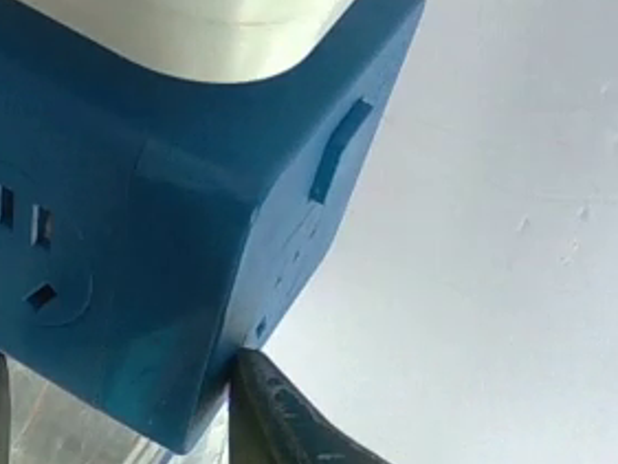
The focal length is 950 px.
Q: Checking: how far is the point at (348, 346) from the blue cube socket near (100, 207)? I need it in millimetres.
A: 525 mm.
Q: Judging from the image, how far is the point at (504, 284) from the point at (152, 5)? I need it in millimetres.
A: 485 mm.
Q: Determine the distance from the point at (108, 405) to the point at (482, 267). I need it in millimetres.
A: 435 mm.
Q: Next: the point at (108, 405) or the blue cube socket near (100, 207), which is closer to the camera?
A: The blue cube socket near (100, 207).
